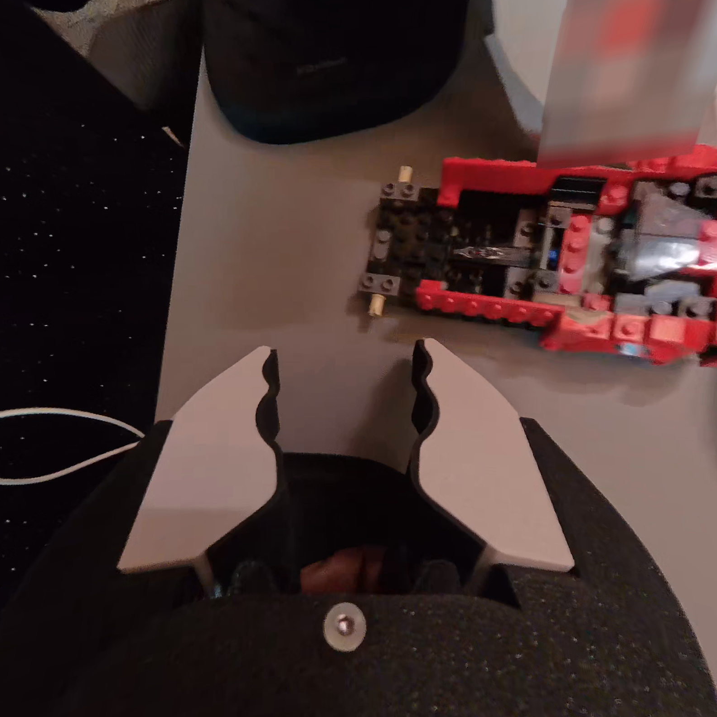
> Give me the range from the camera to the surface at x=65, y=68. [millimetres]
Somewhere near 169 millimetres.
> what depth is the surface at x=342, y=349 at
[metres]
Roughly 0.161 metres.
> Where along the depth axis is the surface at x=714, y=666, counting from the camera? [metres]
Roughly 0.118 metres.
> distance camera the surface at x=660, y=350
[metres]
Estimated at 0.118 metres.
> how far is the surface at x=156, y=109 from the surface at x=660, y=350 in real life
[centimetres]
Roughly 33.3 centimetres.
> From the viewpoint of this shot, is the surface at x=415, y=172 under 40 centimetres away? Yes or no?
Yes.
